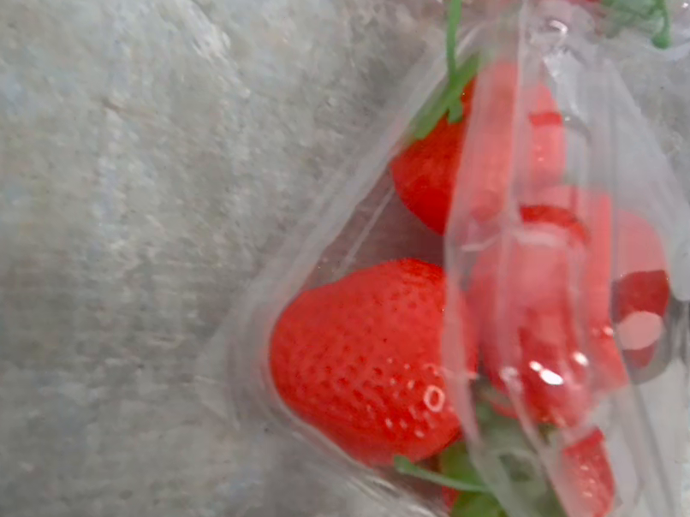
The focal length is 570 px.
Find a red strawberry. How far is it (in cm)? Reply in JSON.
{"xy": [359, 332], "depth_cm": 10.6}
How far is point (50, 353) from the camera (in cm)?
10.8
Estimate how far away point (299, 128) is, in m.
0.139
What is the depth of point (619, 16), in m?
0.157
